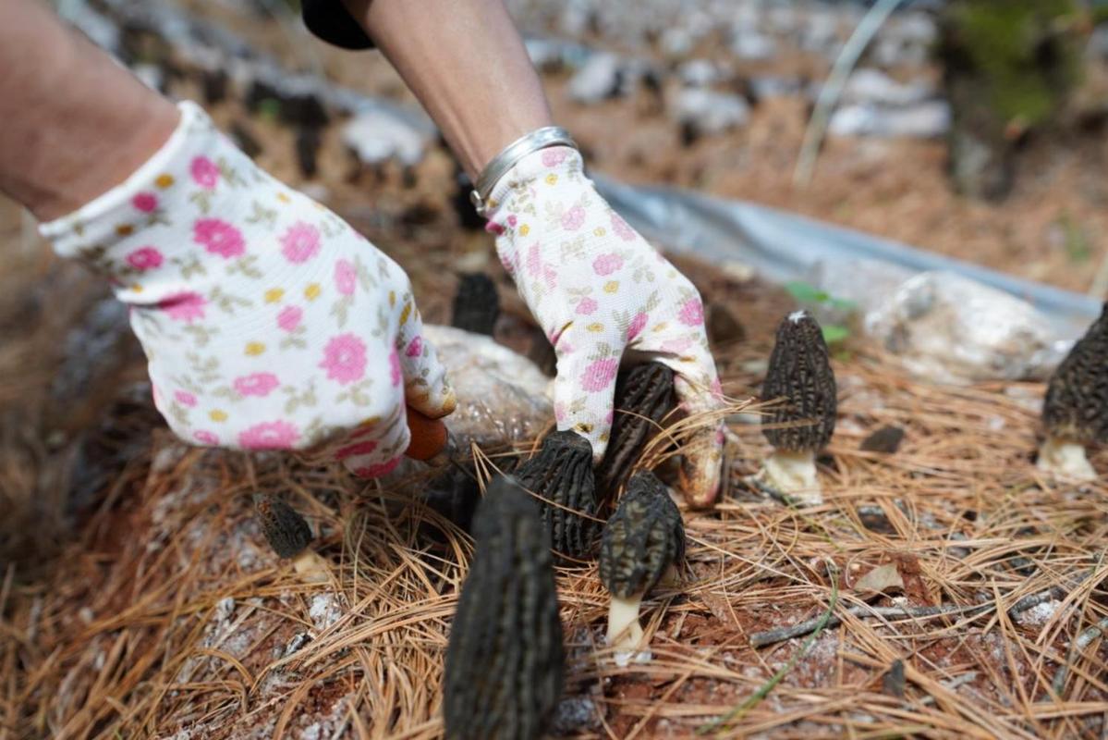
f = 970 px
The span of the white knit glove at pixel [257, 305] from edge to edge is 3.7 in.
The physical length of the silver bracelet at pixel [513, 157] comes to roughly 2.1 in.
From the lens, the silver bracelet at pixel [513, 157] is about 17.8 in away.
At its longest, the morel mushroom at pixel [799, 408] measures roughly 3.8 in.
Width-wise, the morel mushroom at pixel [799, 408] comes in at 1.4 in.
Of the pair the white knit glove at pixel [257, 305] and the morel mushroom at pixel [799, 408], the one farther out is the morel mushroom.
